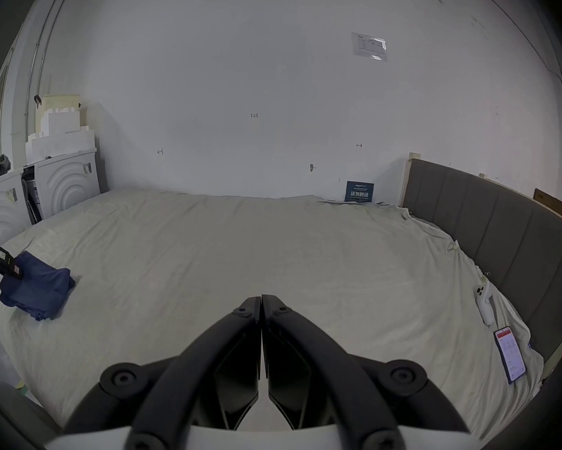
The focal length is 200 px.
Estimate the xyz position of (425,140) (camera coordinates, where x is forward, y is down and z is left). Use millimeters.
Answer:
(964, -514, -938)

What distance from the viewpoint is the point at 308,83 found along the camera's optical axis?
885 mm

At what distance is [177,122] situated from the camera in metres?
0.985

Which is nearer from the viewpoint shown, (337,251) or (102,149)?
(337,251)

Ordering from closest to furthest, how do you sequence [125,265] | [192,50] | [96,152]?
[125,265] → [192,50] → [96,152]

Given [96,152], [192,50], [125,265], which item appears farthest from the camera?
[96,152]

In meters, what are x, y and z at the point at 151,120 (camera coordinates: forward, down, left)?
(0.973, -0.683, 0.846)

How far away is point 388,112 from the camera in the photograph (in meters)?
0.920

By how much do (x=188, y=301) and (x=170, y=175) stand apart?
1.049m

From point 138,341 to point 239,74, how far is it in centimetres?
122.9

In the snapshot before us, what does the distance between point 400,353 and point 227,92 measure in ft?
4.234

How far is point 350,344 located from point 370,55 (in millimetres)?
1343

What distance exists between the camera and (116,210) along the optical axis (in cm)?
75.4

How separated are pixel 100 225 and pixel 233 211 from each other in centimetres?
60.9

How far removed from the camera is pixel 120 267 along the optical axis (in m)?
0.415

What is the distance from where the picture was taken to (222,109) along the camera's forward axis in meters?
0.957

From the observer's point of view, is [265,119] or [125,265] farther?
[265,119]

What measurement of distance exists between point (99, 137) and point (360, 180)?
198.2 cm

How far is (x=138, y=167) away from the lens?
3.643 ft

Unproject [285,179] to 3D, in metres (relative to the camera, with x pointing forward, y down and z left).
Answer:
(1.117, -0.266, -0.031)

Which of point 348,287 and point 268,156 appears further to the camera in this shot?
point 268,156

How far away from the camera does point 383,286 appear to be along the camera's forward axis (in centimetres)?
44.4

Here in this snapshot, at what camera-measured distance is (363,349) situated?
0.299 metres
